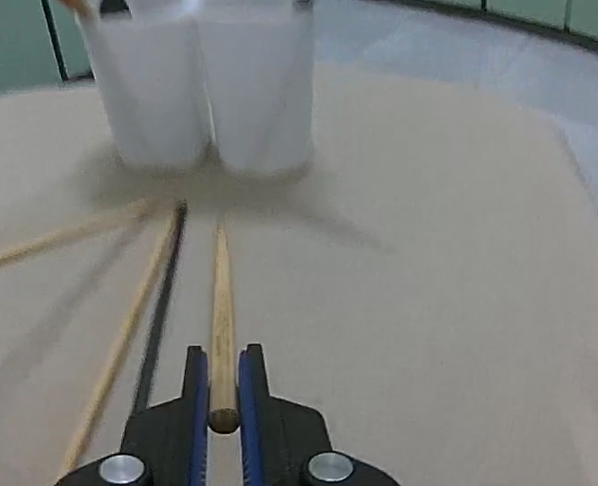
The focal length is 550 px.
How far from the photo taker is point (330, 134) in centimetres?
41.5

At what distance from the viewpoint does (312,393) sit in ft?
0.800

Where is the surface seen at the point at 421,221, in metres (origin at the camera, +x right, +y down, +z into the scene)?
(0.076, -0.012, 0.334)

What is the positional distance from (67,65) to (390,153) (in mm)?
1585

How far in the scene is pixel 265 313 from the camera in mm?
282

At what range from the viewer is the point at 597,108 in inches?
59.84

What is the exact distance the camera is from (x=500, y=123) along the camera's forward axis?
42.1cm

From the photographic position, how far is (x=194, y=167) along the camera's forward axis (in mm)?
387

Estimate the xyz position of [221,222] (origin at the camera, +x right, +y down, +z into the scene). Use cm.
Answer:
(-4.8, -1.2, 33.9)

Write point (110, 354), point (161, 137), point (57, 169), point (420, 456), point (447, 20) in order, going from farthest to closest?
point (447, 20), point (57, 169), point (161, 137), point (110, 354), point (420, 456)

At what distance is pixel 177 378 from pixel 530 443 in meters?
0.165

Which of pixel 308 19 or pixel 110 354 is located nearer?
pixel 110 354

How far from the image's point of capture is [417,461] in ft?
0.708

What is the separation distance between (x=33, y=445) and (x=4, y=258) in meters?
0.146

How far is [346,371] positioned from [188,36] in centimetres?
20.8

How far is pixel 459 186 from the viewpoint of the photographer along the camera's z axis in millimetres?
358

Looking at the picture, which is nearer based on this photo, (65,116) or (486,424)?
(486,424)
